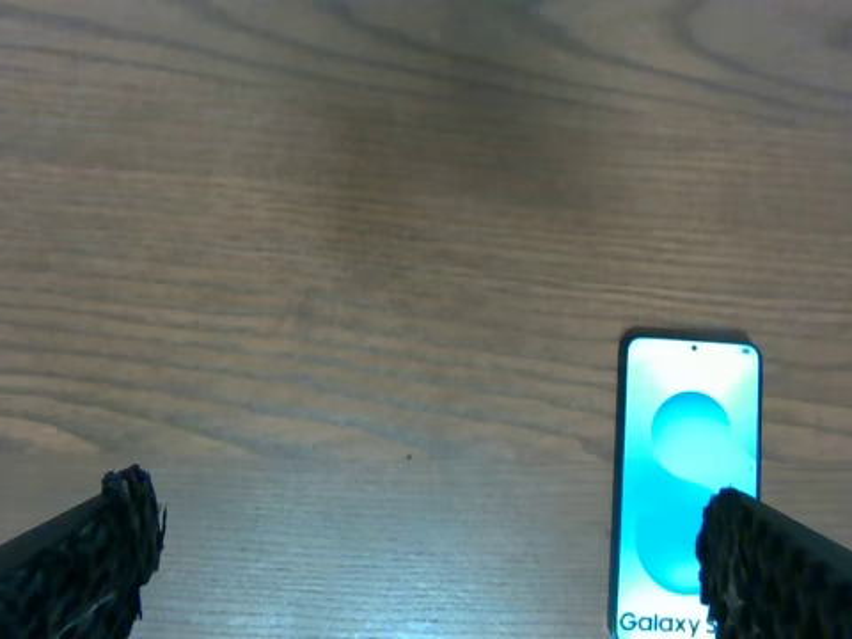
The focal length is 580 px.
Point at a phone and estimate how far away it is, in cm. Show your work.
Pixel: (687, 409)
Edge pixels: (615, 482), (759, 488)
Apparent size = √((759 - 615)² + (488 - 482)²) = 144 px
True size ≈ 7.6 cm
Distance from the camera = focal length · true size / apparent size = 580 · 7.6 / 144 = 30.6 cm
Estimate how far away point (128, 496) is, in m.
0.092
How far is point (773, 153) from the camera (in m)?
0.324
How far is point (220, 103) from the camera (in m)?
0.300
